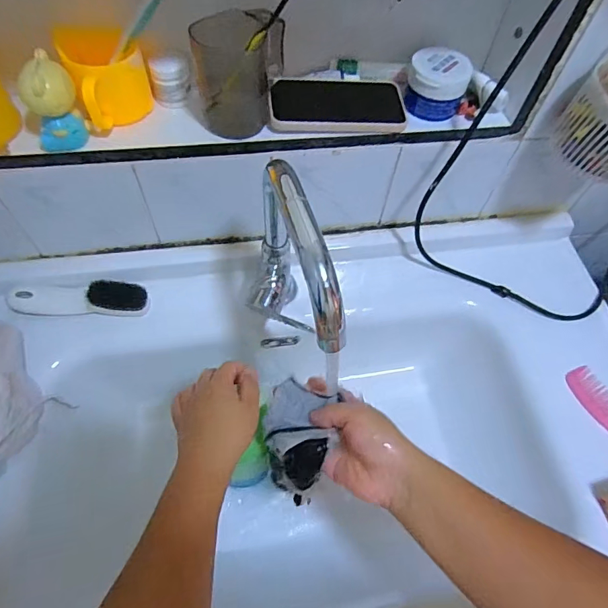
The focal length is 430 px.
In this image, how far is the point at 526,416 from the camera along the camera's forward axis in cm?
53.2

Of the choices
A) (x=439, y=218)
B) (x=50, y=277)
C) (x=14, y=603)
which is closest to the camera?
(x=14, y=603)

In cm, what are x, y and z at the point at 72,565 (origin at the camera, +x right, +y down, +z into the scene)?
(-26.9, 30.4, 49.6)

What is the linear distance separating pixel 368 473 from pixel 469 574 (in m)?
0.097

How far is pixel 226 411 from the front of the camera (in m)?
0.369

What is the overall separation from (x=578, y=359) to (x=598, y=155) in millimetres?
255

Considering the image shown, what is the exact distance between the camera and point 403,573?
457 mm

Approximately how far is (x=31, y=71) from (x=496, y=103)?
0.477m

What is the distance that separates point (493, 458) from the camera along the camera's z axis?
55.8cm

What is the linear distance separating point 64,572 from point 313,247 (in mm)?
478

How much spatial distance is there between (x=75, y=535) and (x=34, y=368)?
20.3cm

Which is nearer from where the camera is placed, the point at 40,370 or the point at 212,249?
the point at 40,370

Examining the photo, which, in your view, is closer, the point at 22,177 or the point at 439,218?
the point at 22,177

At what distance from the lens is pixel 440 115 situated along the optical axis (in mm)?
500

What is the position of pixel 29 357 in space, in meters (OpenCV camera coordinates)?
(-0.323, 0.063, 0.507)

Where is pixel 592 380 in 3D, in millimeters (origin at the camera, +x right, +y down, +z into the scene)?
(354, 94, 527)

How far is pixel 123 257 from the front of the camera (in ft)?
1.879

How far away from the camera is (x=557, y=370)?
1.796 ft

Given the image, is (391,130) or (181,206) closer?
(391,130)

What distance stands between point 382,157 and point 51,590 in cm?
61.8

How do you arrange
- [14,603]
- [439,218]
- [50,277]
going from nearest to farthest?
[14,603] < [50,277] < [439,218]

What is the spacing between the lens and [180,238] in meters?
0.576

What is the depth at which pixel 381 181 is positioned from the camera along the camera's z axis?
549 millimetres
